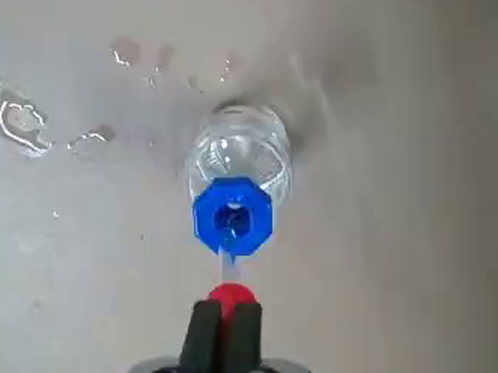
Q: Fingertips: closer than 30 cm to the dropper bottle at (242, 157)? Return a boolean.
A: True
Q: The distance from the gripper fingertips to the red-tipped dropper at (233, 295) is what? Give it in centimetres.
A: 1.2
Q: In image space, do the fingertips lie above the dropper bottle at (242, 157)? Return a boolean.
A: False
